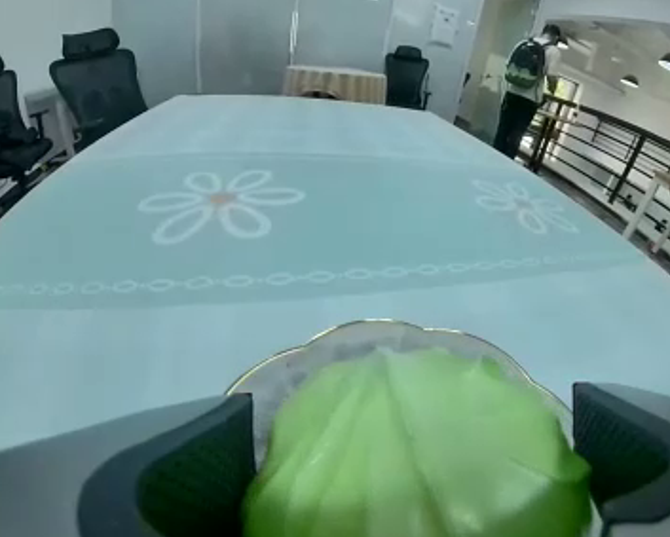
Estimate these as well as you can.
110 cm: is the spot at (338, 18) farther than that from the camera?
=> Yes
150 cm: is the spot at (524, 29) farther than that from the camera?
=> Yes
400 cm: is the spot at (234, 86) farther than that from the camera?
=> No
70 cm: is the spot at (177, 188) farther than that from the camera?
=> No
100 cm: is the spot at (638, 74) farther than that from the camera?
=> Yes
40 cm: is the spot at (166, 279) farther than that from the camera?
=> No
